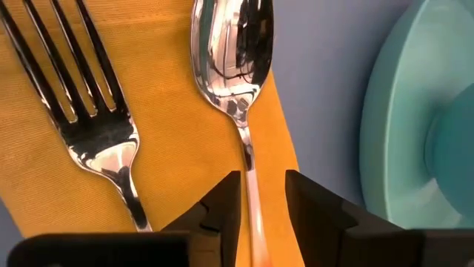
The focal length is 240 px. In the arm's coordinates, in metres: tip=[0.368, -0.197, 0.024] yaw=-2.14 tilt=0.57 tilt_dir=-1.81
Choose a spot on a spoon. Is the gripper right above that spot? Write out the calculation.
Spoon: at (235, 66)
Where the gripper would land: (233, 164)
Offset right in the picture ≈ -0.002 m
Offset up in the picture ≈ 0.051 m
Picture right, in the arm's axes = (cos(yaw), sin(yaw)) = (cos(-2.14), sin(-2.14)) = (-0.539, -0.842)
Picture up, in the arm's axes = (-sin(yaw), cos(yaw)) = (0.842, -0.539)
Move = offset right × picture right + offset up × picture up = -0.002 × (-0.539, -0.842) + 0.051 × (0.842, -0.539) = (0.044, -0.026) m
Goal = tip + move = (0.368, -0.197) + (0.044, -0.026) = (0.412, -0.223) m
Distance to move = √(0.044² + (-0.026)²) = 0.051 m
Lined up (within 0.02 m)? 0.051 ≥ 0.02, so no
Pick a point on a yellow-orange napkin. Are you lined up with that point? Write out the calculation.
Yellow-orange napkin: at (159, 126)
Where the gripper would land: (233, 164)
Offset right in the picture ≈ -0.038 m
Offset up in the picture ≈ 0.023 m
Picture right, in the arm's axes = (cos(yaw), sin(yaw)) = (cos(-2.14), sin(-2.14)) = (-0.539, -0.842)
Picture up, in the arm's axes = (-sin(yaw), cos(yaw)) = (0.842, -0.539)
Move = offset right × picture right + offset up × picture up = -0.038 × (-0.539, -0.842) + 0.023 × (0.842, -0.539) = (0.040, 0.020) m
Goal = tip + move = (0.368, -0.197) + (0.040, 0.020) = (0.408, -0.177) m
Distance to move = √(0.040² + 0.020²) = 0.045 m
Lined up (within 0.02 m)? 0.045 ≥ 0.02, so no
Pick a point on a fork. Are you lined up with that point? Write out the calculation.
Fork: at (98, 132)
Where the gripper would land: (233, 164)
Offset right in the picture ≈ -0.062 m
Offset up in the picture ≈ 0.023 m
Picture right, in the arm's axes = (cos(yaw), sin(yaw)) = (cos(-2.14), sin(-2.14)) = (-0.539, -0.842)
Picture up, in the arm's axes = (-sin(yaw), cos(yaw)) = (0.842, -0.539)
Move = offset right × picture right + offset up × picture up = -0.062 × (-0.539, -0.842) + 0.023 × (0.842, -0.539) = (0.053, 0.040) m
Goal = tip + move = (0.368, -0.197) + (0.053, 0.040) = (0.421, -0.157) m
Distance to move = √(0.053² + 0.040²) = 0.066 m
Lined up (within 0.02 m)? 0.066 ≥ 0.02, so no
